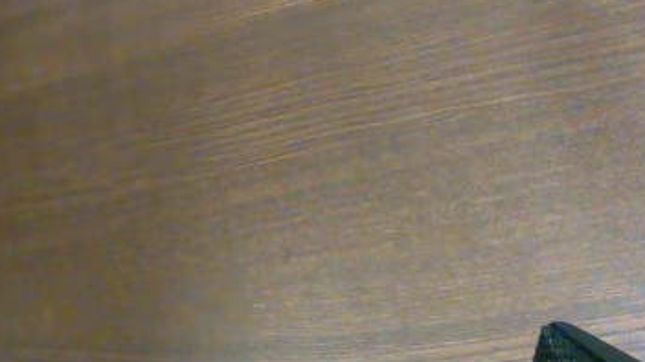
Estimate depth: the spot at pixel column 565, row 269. 15.4 inches from the camera.
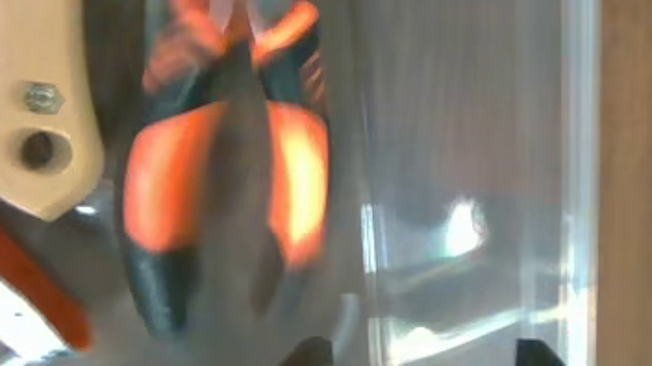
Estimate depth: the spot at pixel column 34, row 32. 6.0 inches from the camera.
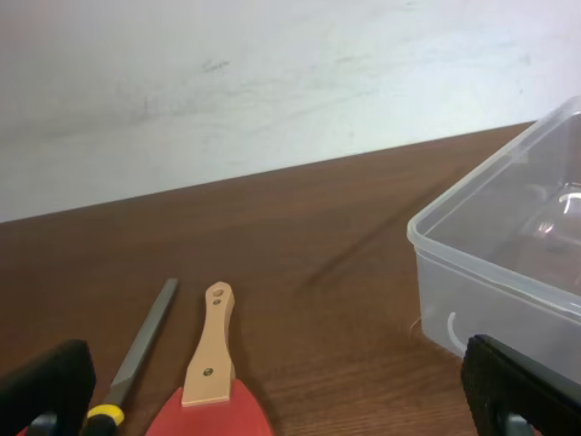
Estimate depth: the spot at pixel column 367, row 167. 23.0 inches from the camera.
